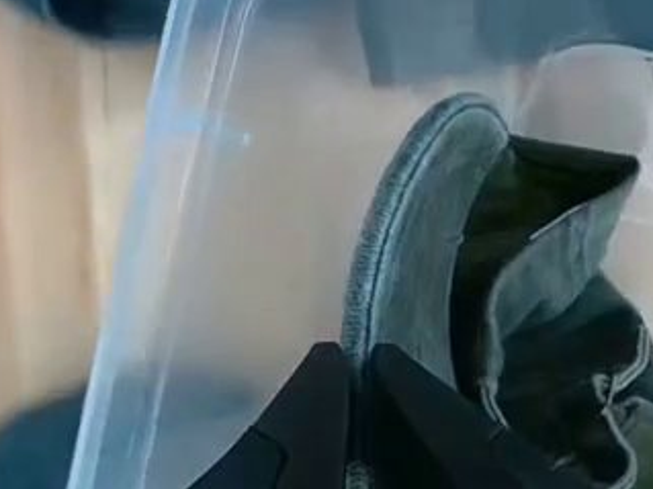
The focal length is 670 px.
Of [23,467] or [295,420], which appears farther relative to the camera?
[23,467]

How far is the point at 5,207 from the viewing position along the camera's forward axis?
29.4 centimetres

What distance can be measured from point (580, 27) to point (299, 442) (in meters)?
0.215

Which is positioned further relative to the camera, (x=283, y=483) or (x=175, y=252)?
(x=175, y=252)

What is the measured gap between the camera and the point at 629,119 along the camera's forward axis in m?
0.237

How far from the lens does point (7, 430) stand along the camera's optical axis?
290mm

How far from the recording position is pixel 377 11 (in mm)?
254

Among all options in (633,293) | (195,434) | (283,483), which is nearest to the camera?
(283,483)

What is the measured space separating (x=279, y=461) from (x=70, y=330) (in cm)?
24.4

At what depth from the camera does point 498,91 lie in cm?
24.7

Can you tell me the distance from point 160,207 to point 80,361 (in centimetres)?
7.6

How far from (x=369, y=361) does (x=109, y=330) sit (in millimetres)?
206

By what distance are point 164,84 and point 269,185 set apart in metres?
0.060

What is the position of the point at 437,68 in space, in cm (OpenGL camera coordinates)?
(4.1, 6.5, -25.1)

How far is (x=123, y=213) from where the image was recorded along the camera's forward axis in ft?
0.920

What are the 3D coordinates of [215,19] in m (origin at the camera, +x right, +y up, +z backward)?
(-0.044, 0.088, -0.264)

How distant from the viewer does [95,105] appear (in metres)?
0.284

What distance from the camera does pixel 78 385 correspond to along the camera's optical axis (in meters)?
0.285

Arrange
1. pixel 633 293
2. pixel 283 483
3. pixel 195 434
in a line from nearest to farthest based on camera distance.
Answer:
pixel 283 483, pixel 633 293, pixel 195 434

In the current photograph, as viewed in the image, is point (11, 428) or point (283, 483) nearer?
point (283, 483)

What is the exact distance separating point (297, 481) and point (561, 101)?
0.212 meters

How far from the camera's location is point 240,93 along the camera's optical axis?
0.269 meters

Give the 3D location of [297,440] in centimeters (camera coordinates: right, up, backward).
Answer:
(-0.3, -2.1, -7.1)
